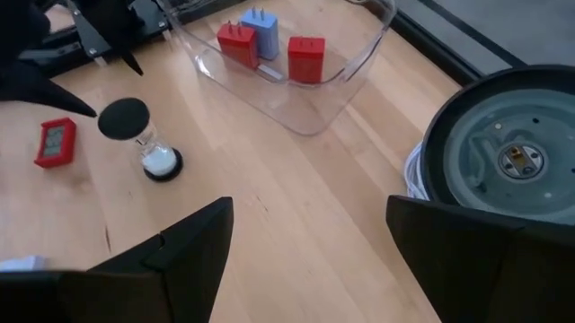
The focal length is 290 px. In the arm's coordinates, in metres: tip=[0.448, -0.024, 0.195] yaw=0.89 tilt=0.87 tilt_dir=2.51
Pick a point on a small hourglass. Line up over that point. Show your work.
Small hourglass: pixel (142, 142)
Where the gripper would land: (312, 282)
Offset right in the image ≈ -0.162 m
Offset up in the image ≈ 0.120 m
Image right, in the arm's axes = (cos(yaw), sin(yaw)) = (cos(0.89), sin(0.89)) = (0.629, 0.777)
Image up, in the arm's axes = (-sin(yaw), cos(yaw)) = (-0.777, 0.629)
Move = offset right · image right + offset up · image up = -0.162 · (0.629, 0.777) + 0.120 · (-0.777, 0.629) = (-0.195, -0.050) m
New position = tip + move = (0.448, -0.024) + (-0.195, -0.050) = (0.253, -0.074) m
Length of the move = √((-0.195)² + (-0.050)²) = 0.201 m
Lined up before moving (within 0.02 m)? 0.201 ≥ 0.02, so no
